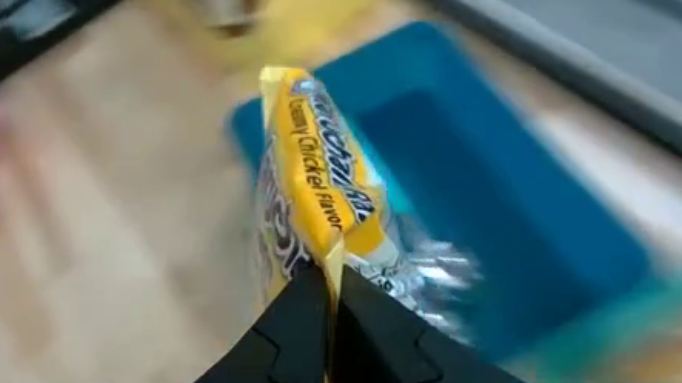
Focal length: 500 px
Input: Between the surface at <331, 317> and the surface at <499, 246>, which is nearer the lens?
Output: The surface at <331, 317>.
Input: how far past the surface at <294, 169> is the surface at <651, 128>, depth-wise
Output: 28.9 centimetres.
Input: How far into the scene is the surface at <374, 351>, counting from the camera?
Output: 7.4 centimetres.
Input: Where along the depth axis is the surface at <273, 225>, counting from the camera?
Output: 11.6 centimetres.
